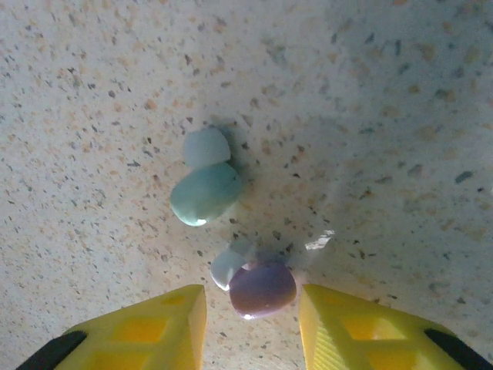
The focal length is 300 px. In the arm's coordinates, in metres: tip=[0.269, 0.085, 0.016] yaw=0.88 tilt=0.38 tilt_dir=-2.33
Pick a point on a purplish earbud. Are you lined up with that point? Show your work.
Purplish earbud: at (263, 290)
Spot straight below the gripper: (252, 300)
Error right in the image ≈ 0.005 m
Error up in the image ≈ 0.008 m
Image right, in the arm's axes = (cos(yaw), sin(yaw)) = (cos(0.88), sin(0.88)) = (0.637, 0.771)
Image up, in the arm's axes = (-sin(yaw), cos(yaw)) = (-0.771, 0.637)
Move = error right · image right + error up · image up = 0.005 · (0.637, 0.771) + 0.008 · (-0.771, 0.637) = (-0.003, 0.009) m
Target = tip + move = (0.269, 0.085) + (-0.003, 0.009) = (0.266, 0.094) m
Length of the move = √((-0.003)² + 0.009²) = 0.009 m
Lined up (within 0.02 m)? 0.009 < 0.02, so yes
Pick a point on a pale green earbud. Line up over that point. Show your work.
Pale green earbud: at (204, 193)
Spot straight below the gripper: (252, 300)
Error right in the image ≈ -0.011 m
Error up in the image ≈ 0.037 m
Image right, in the arm's axes = (cos(yaw), sin(yaw)) = (cos(0.88), sin(0.88)) = (0.637, 0.771)
Image up, in the arm's axes = (-sin(yaw), cos(yaw)) = (-0.771, 0.637)
Move = error right · image right + error up · image up = -0.011 · (0.637, 0.771) + 0.037 · (-0.771, 0.637) = (-0.036, 0.015) m
Target = tip + move = (0.269, 0.085) + (-0.036, 0.015) = (0.233, 0.100) m
Length of the move = √((-0.036)² + 0.015²) = 0.039 m
Lined up before the move (within 0.02 m)? 0.039 ≥ 0.02, so no
